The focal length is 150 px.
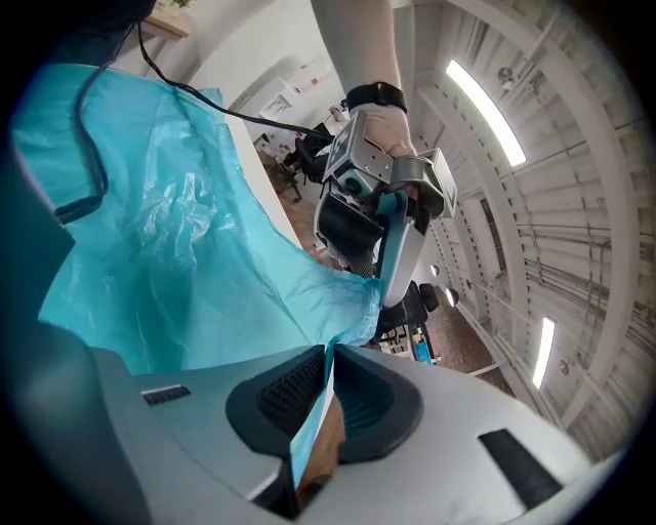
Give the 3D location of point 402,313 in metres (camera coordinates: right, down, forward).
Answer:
(0.844, 0.551, 1.675)

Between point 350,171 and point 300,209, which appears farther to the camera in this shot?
point 300,209

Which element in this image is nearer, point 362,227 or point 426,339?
point 362,227

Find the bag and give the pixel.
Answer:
(186,237)

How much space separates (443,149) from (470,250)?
2572 millimetres

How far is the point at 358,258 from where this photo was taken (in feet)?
0.556

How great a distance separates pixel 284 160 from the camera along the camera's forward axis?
2051mm

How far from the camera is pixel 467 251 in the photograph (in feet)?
10.461

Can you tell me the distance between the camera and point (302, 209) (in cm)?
227.9

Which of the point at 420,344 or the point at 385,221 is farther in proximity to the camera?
the point at 420,344

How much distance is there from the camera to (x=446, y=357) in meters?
3.138

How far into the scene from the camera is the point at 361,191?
0.452 ft

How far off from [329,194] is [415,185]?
0.285ft

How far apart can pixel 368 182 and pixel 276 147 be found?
2555 millimetres

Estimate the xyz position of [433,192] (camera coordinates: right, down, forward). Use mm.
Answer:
(106, -76, 133)

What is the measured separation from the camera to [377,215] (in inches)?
6.06

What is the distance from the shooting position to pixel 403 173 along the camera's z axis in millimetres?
125

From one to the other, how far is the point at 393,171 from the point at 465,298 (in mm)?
6925
